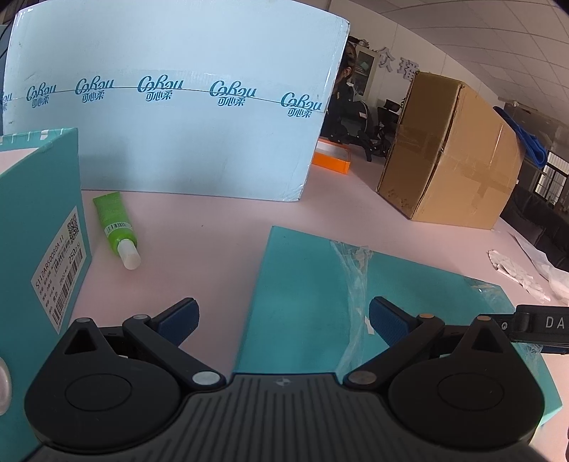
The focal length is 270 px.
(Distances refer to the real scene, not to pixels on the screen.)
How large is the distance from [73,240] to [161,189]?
17.1cm

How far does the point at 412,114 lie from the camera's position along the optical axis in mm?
401

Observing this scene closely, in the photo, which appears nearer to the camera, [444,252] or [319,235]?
[319,235]

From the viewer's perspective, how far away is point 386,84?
128.78 inches

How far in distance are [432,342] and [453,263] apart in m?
0.33

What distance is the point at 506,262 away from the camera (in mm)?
404

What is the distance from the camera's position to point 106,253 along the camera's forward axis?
19.3 centimetres

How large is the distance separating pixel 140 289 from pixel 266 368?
0.12 m

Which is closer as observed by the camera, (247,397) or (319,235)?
(247,397)

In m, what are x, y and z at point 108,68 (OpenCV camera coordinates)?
(-0.189, -0.184, 0.196)

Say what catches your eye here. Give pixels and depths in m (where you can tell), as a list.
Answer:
- big pale blue carton [170, 107]: 0.246 m
- teal box [38, 227]
- flat teal lid [305, 284]: 0.176 m
- green tube [117, 227]: 0.201 m
- pink table [213, 227]: 0.268 m
- brown cardboard box [452, 149]: 0.355 m

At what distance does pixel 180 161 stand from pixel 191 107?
0.219 feet

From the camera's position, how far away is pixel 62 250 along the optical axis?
124 mm

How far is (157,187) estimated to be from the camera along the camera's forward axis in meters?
0.30

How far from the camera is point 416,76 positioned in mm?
375

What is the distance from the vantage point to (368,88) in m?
3.08

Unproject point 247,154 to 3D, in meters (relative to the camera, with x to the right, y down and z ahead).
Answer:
(-0.043, -0.101, 0.305)

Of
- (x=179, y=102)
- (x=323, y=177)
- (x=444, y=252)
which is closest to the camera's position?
(x=179, y=102)
